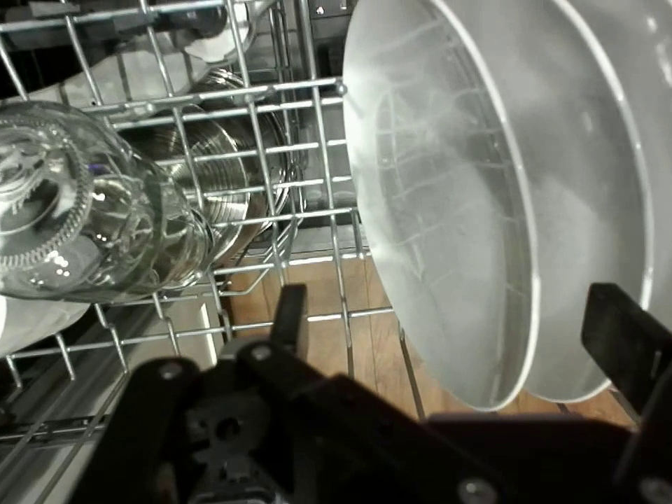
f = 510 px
> What distance is the spot at <451, 309> from the camera at?
24.8cm
> Tell me the distance between the camera and the spot at <141, 89>.
34.8cm
> i need the depth for the spot at <383, 262>
31.4cm
> Estimate how far from the lens the spot at <220, 417> is.
11.3cm
> What's the length of the vector from the spot at <415, 259> to the spot at <383, 262>?
4.0cm
> Of the two, the spot at <415, 259> and the spot at <577, 296>, which one is farther back?
the spot at <415, 259>
> Kindly provide the distance between the spot at <220, 417> and the spot at <141, 89>.
29.5cm
